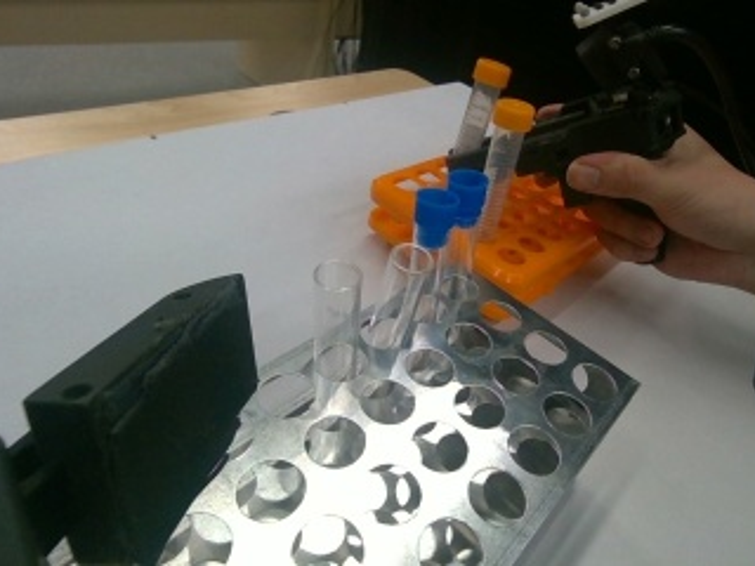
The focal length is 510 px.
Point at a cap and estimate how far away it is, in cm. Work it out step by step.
Pixel: (437, 201)
Opposite edges: (437, 189), (437, 246)
Size in the image = 246 - 189 = 57 px
Real size ≈ 2.1 cm
Depth = focal length · real size / size in the image = 510 · 2.1 / 57 = 18.8 cm
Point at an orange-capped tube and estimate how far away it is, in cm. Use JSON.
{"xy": [515, 112], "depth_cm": 26.0}
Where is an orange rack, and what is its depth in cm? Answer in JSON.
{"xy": [546, 244], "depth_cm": 32.4}
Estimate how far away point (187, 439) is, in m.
0.068
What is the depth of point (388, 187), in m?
0.330
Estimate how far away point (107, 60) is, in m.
1.933
